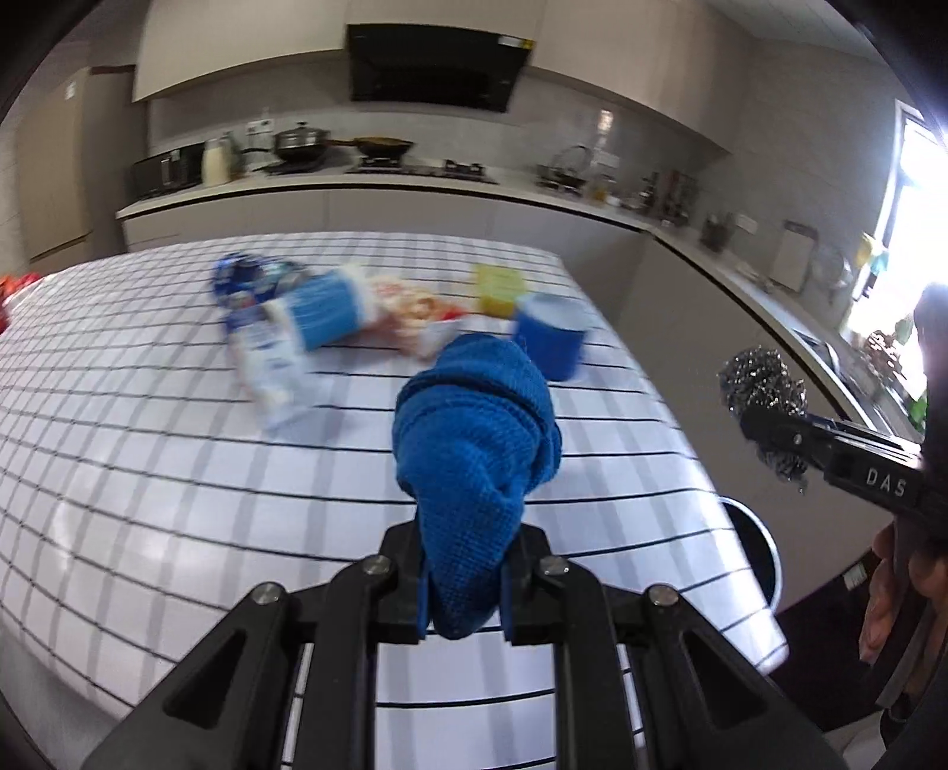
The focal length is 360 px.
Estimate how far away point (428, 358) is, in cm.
30.2
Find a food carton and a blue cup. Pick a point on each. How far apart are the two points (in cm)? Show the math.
Food carton: at (415, 320), depth ~ 29.9 cm
Blue cup: at (551, 344), depth ~ 28.4 cm
Offset across the image ~ 11.4 cm
Depth offset = 29.9 - 28.4 = 1.5 cm
Total distance = sqrt(offset across the image**2 + depth offset**2) = sqrt(11.4**2 + 1.5**2) = 11.5 cm
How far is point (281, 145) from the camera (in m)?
1.281
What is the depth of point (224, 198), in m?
1.221
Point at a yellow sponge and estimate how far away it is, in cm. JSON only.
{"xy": [501, 291], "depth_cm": 38.2}
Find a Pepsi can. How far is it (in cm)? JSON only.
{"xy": [243, 276], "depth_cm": 27.8}
